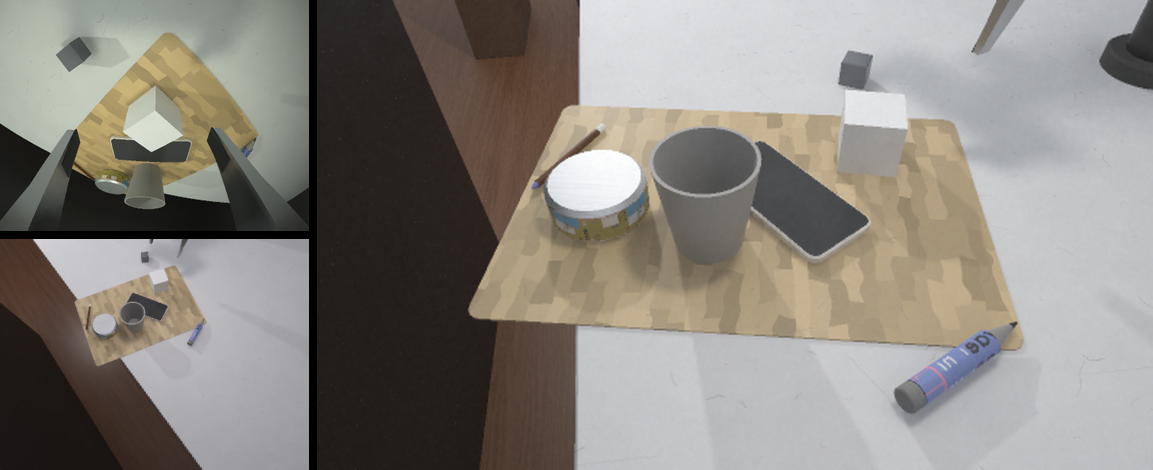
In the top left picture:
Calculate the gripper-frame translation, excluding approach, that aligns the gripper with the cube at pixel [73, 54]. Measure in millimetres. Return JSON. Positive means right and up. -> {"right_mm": -79, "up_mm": 37}
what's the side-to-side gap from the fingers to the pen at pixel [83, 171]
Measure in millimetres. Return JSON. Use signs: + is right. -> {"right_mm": -134}
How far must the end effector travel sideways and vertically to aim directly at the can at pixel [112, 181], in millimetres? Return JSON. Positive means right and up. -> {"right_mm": -52, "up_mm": -254}
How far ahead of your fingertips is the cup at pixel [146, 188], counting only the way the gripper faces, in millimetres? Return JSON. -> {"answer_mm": 71}
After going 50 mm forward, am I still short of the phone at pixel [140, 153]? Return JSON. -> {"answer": true}
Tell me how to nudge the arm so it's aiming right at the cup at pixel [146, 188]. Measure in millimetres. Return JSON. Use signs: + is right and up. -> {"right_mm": 18, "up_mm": -201}
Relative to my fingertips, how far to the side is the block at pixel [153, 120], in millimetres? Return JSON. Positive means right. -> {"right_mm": 15}
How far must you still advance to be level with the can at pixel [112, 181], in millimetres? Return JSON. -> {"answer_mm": 116}
